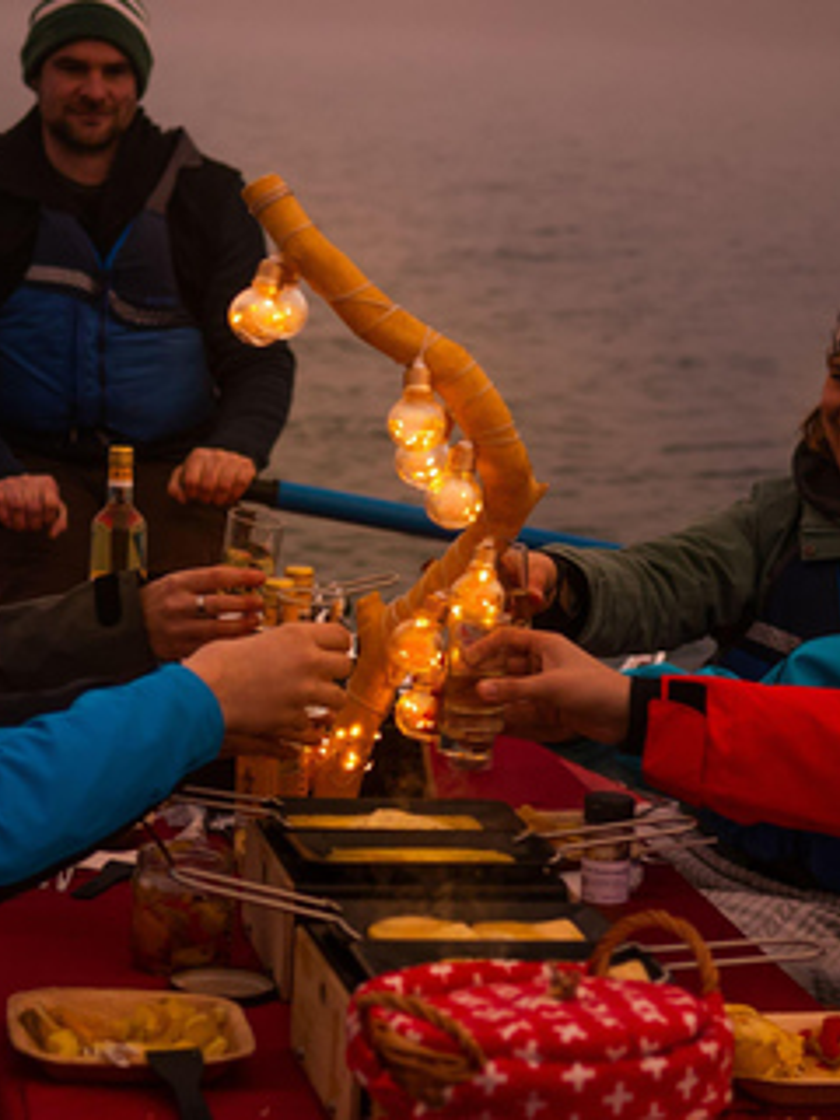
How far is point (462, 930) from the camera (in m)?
1.418
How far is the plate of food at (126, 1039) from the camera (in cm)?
148.3
